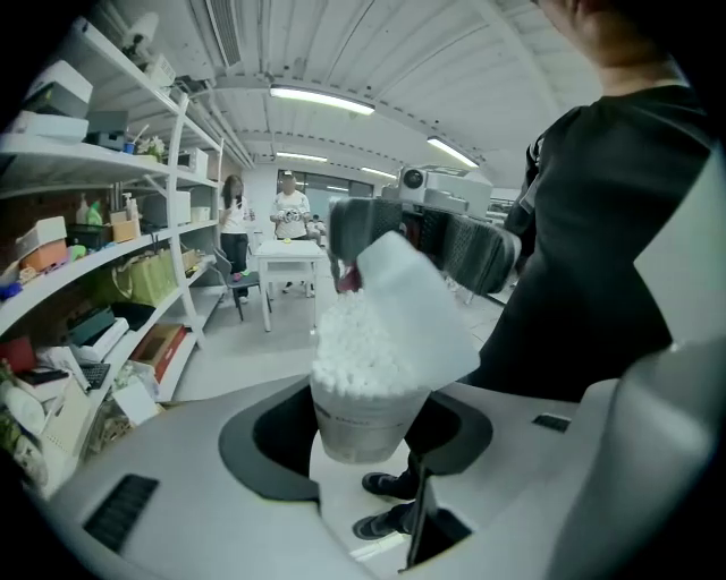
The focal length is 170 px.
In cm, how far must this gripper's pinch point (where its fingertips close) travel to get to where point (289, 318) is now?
184.5

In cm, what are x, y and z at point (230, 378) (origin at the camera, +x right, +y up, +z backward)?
(-91.1, -64.6, -98.5)

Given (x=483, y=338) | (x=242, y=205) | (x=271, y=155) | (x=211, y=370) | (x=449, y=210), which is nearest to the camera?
(x=449, y=210)

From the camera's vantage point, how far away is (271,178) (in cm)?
405.6

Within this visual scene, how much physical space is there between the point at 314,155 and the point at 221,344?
13.392 ft

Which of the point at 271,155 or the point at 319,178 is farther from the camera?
the point at 319,178

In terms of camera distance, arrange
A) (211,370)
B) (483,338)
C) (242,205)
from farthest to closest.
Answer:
(483,338), (242,205), (211,370)

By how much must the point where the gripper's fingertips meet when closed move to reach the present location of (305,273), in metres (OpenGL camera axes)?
(-0.486, 0.200, -1.425)

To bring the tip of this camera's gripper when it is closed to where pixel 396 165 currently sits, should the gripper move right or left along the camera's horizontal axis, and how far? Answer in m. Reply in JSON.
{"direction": "right", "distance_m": 1.011}

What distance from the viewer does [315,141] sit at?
2.943m

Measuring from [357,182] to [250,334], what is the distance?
5.520 meters

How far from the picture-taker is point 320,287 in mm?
2657

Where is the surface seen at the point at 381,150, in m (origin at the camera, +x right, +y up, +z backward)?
(0.548, 3.190, -3.260)

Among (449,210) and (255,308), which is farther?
(255,308)

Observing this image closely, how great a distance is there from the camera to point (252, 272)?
68.73 inches

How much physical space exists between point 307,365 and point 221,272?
45.49 inches

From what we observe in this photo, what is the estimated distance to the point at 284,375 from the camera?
1.128 metres

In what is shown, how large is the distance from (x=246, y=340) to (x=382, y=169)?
5085mm

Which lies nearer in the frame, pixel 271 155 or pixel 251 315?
pixel 251 315

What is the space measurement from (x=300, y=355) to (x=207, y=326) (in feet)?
3.428

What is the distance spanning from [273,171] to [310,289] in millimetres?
4127

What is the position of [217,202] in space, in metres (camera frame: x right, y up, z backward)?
(-1.545, 0.965, -1.453)

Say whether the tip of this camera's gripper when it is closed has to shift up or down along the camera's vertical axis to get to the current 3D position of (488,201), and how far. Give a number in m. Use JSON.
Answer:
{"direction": "up", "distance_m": 0.126}

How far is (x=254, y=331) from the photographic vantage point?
1.487 metres

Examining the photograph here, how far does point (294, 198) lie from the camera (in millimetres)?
1920

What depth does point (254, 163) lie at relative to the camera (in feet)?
11.987

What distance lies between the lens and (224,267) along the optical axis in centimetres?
130.9
